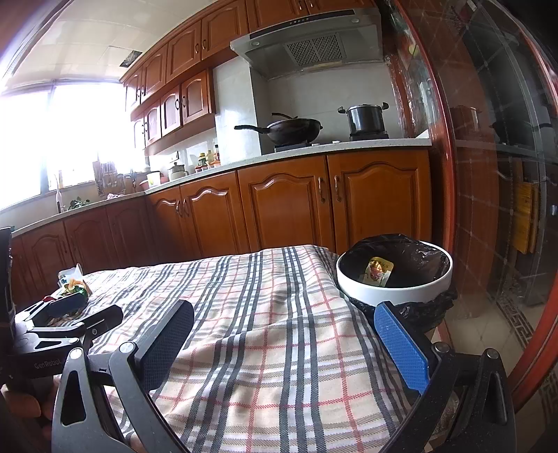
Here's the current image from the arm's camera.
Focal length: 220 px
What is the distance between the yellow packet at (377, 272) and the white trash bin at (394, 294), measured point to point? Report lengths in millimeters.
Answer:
125 mm
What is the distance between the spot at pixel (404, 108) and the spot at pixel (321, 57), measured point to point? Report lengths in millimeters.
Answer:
627 mm
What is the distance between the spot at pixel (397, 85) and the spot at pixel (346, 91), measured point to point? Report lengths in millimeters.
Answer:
358 mm
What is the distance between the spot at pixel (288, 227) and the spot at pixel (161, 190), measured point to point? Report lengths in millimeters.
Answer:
959 mm
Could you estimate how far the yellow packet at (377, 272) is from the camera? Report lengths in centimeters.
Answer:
36.0 cm
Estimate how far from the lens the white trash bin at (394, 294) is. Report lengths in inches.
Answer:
9.4 in
